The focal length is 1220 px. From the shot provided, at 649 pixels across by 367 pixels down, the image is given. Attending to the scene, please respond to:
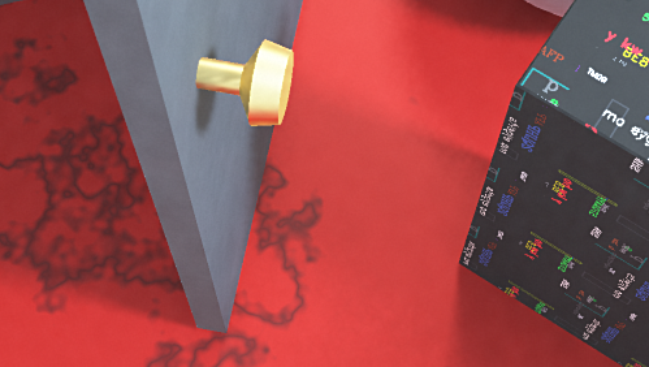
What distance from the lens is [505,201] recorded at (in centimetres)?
49.4

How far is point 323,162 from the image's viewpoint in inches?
23.91

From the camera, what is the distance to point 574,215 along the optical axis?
467mm

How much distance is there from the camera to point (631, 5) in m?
0.423

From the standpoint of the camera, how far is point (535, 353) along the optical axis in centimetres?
57.0

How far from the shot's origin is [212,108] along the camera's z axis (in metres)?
0.426

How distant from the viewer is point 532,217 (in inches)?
19.36

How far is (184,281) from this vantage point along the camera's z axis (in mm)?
506
